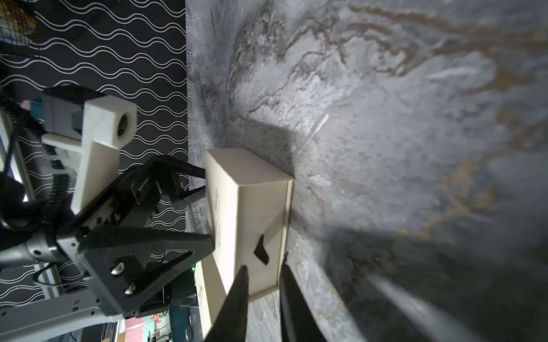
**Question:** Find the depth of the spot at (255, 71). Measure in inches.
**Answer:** 5.8

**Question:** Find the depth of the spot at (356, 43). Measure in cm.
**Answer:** 7.3

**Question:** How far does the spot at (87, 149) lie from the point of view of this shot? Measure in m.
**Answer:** 0.137

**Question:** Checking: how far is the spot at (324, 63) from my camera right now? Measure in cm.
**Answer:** 8.7

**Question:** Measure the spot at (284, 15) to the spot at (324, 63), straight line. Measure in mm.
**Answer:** 47

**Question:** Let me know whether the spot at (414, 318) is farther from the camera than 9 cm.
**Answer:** no

